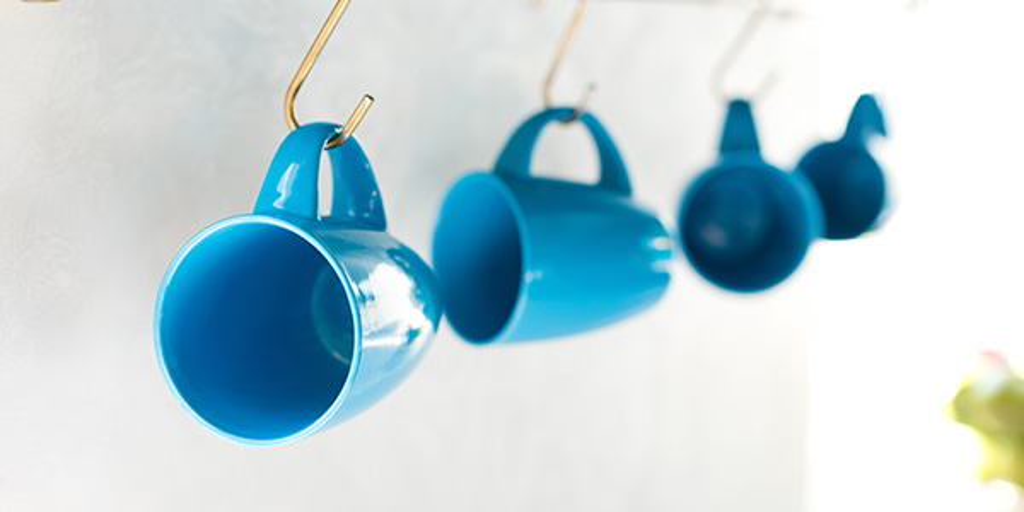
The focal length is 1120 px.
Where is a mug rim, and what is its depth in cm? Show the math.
Location: (352, 308)
Edges: (227, 217), (299, 439)
Span in the image = √((299 - 227)² + (439 - 217)²) = 233 px
True span ≈ 8.2 cm
Depth = focal length × true span / span in the image = 1120 × 8.2 / 233 = 39.4 cm
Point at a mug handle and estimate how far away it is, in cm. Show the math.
Location: (529, 140)
Edges: (509, 140), (625, 164)
Span in the image = √((625 - 509)² + (164 - 140)²) = 118 px
True span ≈ 5.4 cm
Depth = focal length × true span / span in the image = 1120 × 5.4 / 118 = 51.3 cm
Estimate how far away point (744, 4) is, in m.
0.683
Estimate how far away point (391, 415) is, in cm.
55.1
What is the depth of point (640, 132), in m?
0.657
